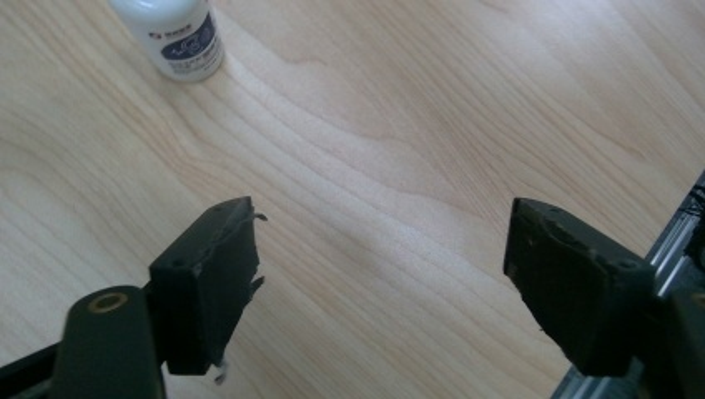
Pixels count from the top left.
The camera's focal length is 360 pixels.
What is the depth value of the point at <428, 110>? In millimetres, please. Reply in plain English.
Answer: From the lens, the point at <428, 110> is about 179 millimetres away.
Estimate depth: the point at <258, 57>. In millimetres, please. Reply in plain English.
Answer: The camera is separated from the point at <258, 57> by 165 millimetres.
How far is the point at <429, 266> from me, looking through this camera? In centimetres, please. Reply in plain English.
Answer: The distance from the camera to the point at <429, 266> is 17.3 centimetres.
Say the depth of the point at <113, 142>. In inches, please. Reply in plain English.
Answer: From the viewpoint of this photo, the point at <113, 142> is 5.9 inches away.
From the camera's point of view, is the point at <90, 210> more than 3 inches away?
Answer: yep
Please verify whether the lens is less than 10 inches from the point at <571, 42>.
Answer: yep
